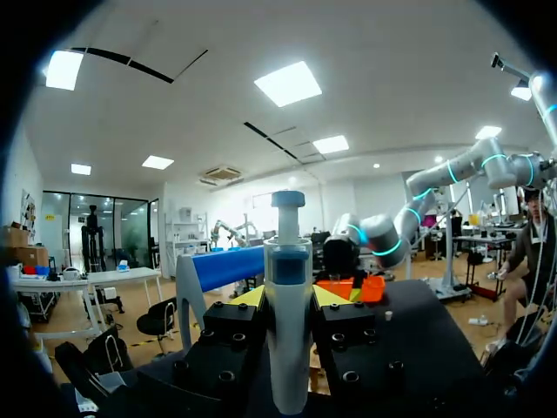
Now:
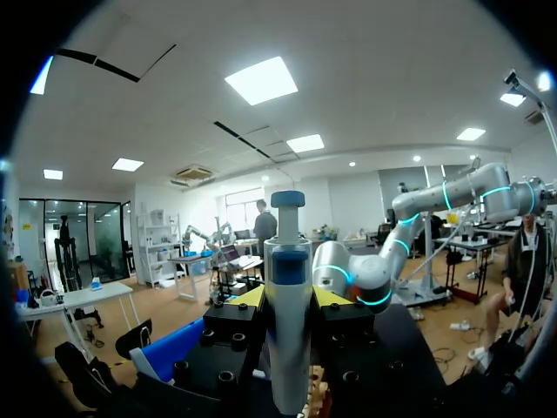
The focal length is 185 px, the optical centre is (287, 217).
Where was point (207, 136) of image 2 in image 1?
[236, 136]
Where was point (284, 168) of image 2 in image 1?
[310, 169]
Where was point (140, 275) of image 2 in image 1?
[165, 269]
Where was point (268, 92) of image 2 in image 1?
[294, 94]
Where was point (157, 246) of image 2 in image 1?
[183, 242]
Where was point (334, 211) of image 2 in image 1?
[360, 213]
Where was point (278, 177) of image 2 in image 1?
[304, 178]
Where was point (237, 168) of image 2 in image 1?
[265, 169]
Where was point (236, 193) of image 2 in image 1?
[263, 194]
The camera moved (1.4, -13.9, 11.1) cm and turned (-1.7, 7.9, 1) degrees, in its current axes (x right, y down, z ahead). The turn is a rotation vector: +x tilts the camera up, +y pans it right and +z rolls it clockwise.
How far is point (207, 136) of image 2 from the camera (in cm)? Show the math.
Match in image 1: (236, 136)
Lens distortion: too large to triangulate
Depth by eye ≈ 244.0 cm
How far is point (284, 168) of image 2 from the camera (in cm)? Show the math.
Match in image 1: (310, 169)
Lens distortion: small
Without the rotation = (310, 169) rotated by (1.7, -7.9, -1) degrees = (284, 163)
Shift in y = 163 - 168 = -5 px, too small to triangulate
Depth by eye ≈ 432.3 cm
